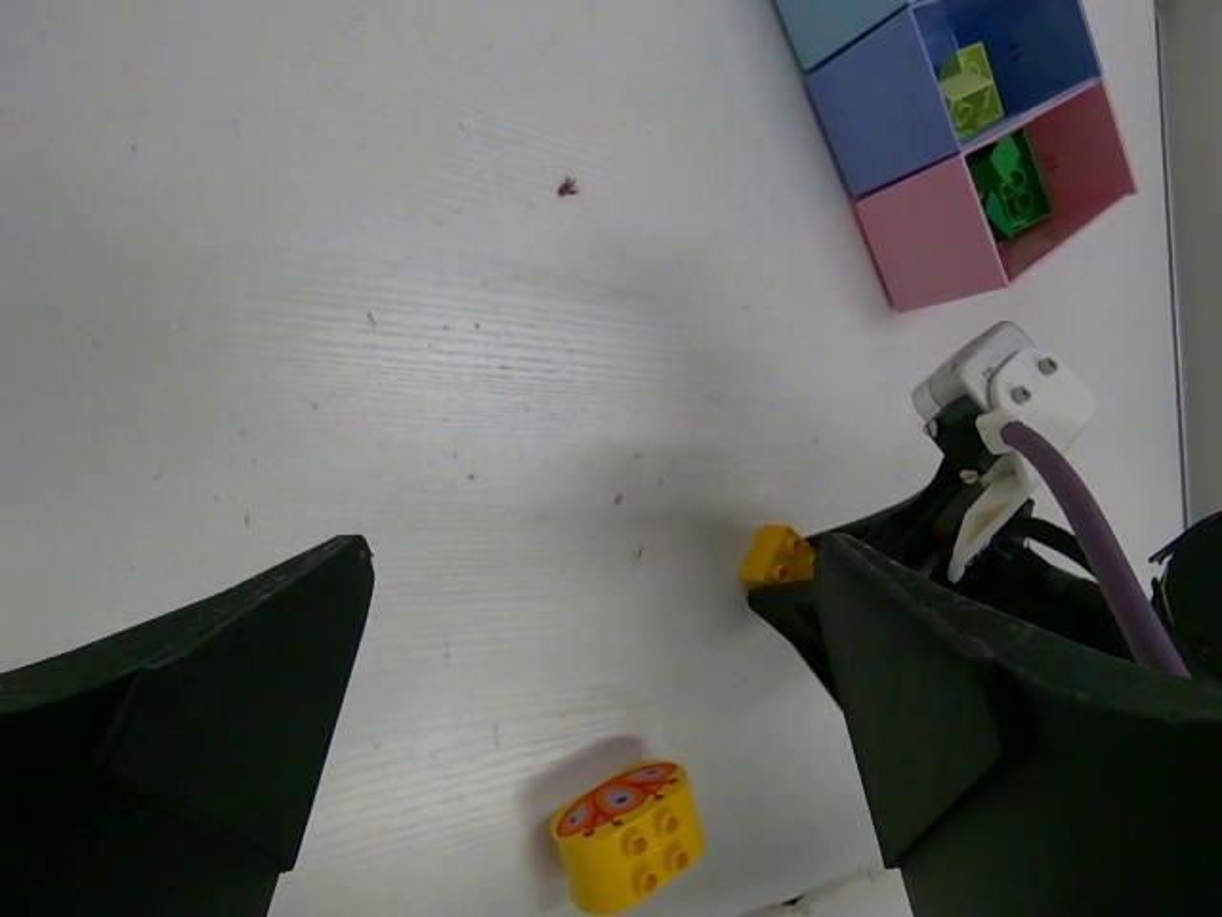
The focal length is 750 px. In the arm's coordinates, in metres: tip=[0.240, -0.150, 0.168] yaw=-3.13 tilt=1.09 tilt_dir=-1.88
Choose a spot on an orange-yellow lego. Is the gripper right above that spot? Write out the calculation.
Orange-yellow lego: at (625, 835)
Going straight down, the gripper lands at: (386, 552)
Gap right in the picture ≈ 0.087 m
Gap up in the picture ≈ -0.111 m
Picture right, in the arm's axes = (cos(yaw), sin(yaw)) = (cos(-3.13), sin(-3.13)) = (-1.000, -0.012)
Picture up, in the arm's axes = (-sin(yaw), cos(yaw)) = (0.012, -1.000)
Move = gap right × picture right + gap up × picture up = 0.087 × (-1.000, -0.012) + (-0.111) × (0.012, -1.000) = (-0.088, 0.110) m
Goal = tip + move = (0.240, -0.150) + (-0.088, 0.110) = (0.152, -0.040) m
Distance to move = √((-0.088)² + 0.110²) = 0.141 m
Lined up (within 0.02 m)? 0.141 ≥ 0.02, so no
